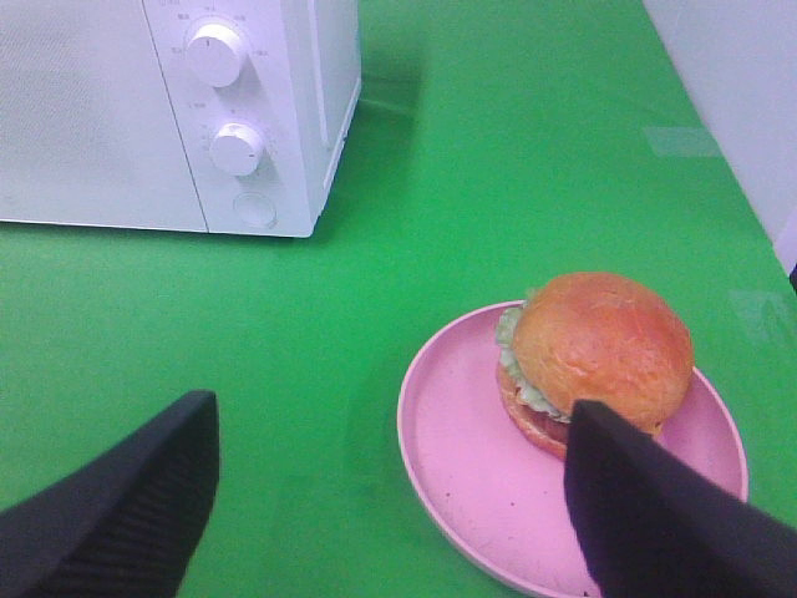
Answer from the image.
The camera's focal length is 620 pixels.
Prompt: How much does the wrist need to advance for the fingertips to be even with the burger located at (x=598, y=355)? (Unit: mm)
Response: 186 mm

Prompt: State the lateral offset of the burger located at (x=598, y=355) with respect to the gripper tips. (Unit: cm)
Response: Right by 10.7 cm

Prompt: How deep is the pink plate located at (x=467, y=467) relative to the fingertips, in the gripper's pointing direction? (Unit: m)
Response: 0.217 m

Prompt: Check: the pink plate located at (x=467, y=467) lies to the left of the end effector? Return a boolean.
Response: False

